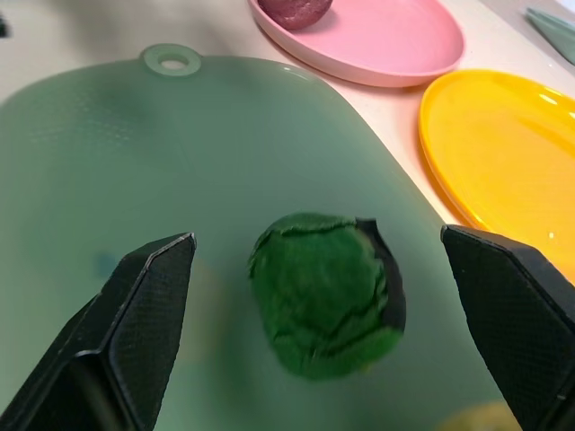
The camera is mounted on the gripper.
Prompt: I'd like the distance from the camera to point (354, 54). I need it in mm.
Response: 286 millimetres

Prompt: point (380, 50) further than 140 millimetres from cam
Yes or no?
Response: yes

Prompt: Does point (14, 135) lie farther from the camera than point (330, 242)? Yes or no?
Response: yes

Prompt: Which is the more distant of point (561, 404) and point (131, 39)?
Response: point (131, 39)

